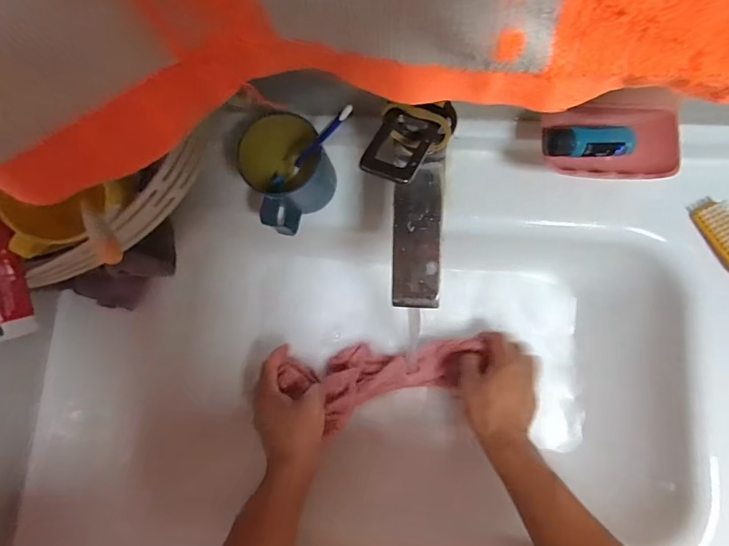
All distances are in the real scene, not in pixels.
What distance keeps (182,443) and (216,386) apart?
0.229 ft

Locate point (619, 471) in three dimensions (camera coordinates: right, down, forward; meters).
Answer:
(0.300, 0.232, 0.497)

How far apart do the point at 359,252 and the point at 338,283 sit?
0.170 ft

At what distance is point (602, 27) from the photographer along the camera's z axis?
127mm

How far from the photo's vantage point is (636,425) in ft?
1.615

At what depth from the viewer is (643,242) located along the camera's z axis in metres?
0.489

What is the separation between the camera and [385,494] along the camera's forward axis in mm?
546

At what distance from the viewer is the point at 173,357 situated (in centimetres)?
53.3

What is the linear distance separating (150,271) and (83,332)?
0.308ft

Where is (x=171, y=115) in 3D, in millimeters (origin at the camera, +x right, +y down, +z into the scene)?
(-69, -57, 160)

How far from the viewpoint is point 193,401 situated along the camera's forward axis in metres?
0.543

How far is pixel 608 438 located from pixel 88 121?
0.591 m

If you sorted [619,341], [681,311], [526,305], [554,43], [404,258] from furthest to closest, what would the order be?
[526,305] → [619,341] → [681,311] → [404,258] → [554,43]

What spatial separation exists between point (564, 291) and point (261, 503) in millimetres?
442

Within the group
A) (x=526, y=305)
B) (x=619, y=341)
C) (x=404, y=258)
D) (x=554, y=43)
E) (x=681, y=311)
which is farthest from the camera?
(x=526, y=305)

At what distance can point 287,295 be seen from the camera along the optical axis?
599 millimetres

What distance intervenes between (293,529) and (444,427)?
23.4 cm

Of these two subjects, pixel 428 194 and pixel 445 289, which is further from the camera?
pixel 445 289

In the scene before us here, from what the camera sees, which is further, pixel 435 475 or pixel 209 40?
pixel 435 475

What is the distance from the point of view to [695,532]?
43.0 centimetres

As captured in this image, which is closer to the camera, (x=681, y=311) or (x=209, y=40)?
(x=209, y=40)

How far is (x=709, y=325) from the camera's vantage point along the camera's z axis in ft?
1.458

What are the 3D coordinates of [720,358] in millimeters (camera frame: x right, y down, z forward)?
(380, 91, 439)
